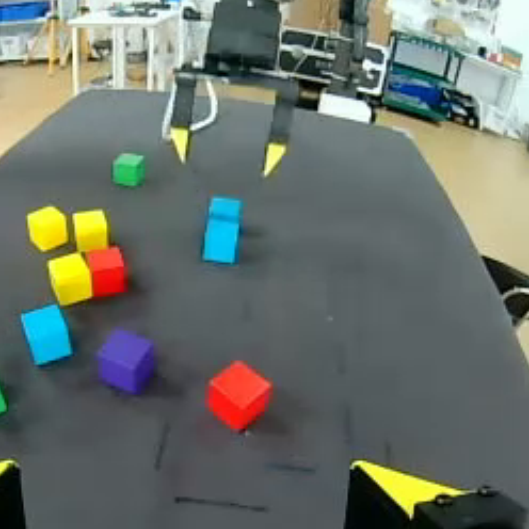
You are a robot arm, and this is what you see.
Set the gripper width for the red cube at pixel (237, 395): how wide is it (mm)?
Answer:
Probably around 39 mm.
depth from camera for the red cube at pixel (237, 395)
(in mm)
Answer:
It's 290 mm away.
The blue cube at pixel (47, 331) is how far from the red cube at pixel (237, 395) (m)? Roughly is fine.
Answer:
I'd say 0.14 m.
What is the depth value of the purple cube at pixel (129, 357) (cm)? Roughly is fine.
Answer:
Close to 30 cm.
